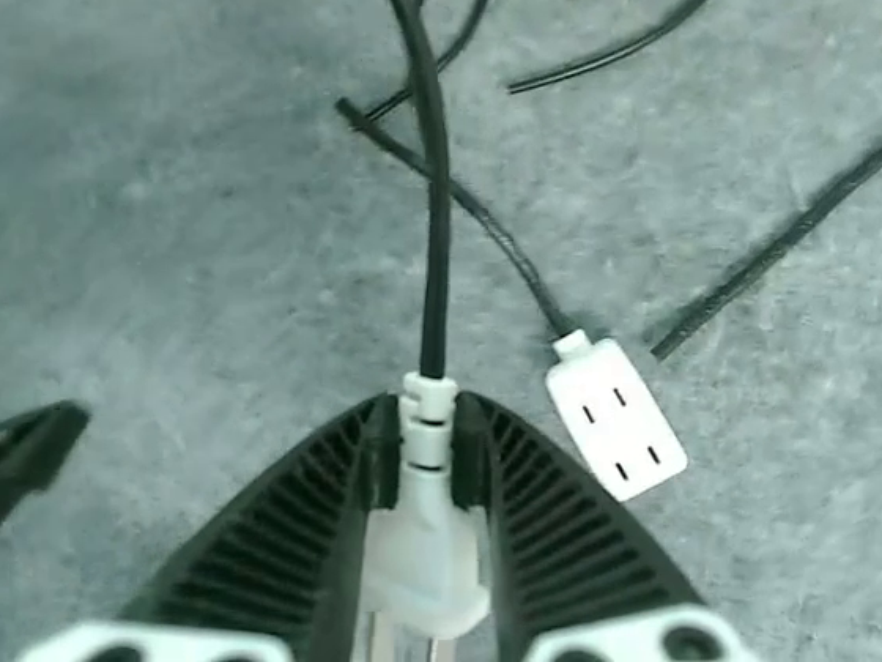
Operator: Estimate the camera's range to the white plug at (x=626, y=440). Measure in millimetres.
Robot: Close to 234 millimetres.
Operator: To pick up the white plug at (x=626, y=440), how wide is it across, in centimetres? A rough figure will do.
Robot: Somewhere near 3 centimetres.
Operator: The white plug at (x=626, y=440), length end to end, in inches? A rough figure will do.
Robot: About 2 inches.
